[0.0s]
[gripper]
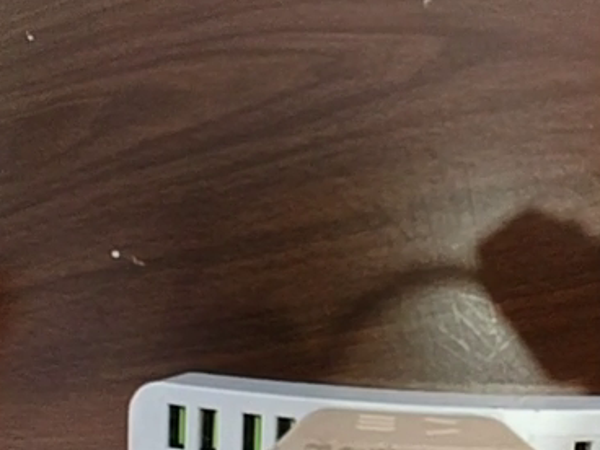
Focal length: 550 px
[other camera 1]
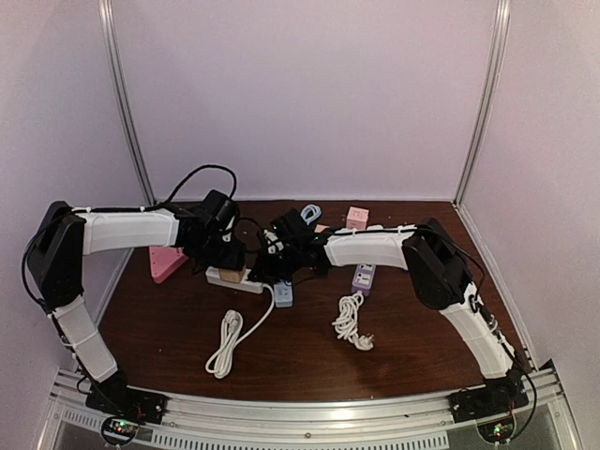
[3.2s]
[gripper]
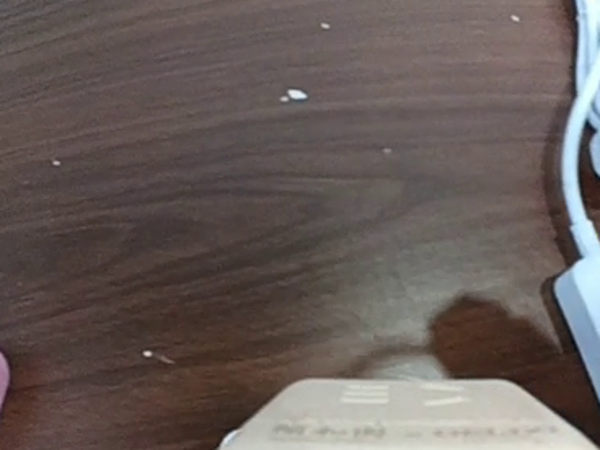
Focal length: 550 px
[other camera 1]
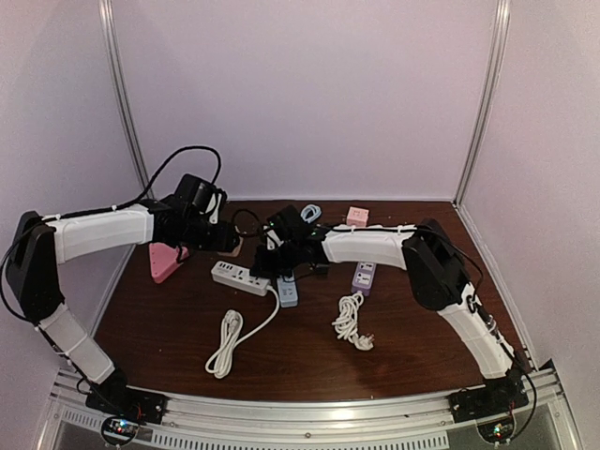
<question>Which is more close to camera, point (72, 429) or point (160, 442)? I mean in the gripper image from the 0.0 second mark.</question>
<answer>Between point (72, 429) and point (160, 442), the lens is nearest to point (160, 442).</answer>
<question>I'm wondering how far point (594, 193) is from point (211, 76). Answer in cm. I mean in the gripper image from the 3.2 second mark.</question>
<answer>Taking depth into account, point (211, 76) and point (594, 193) are 20.6 cm apart.</answer>
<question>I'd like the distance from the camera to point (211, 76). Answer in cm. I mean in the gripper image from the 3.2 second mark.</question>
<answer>The scene depth at point (211, 76) is 27.8 cm.</answer>
